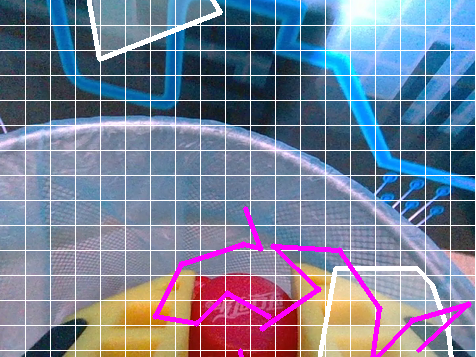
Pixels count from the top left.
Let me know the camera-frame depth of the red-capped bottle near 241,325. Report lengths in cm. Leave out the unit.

7.3

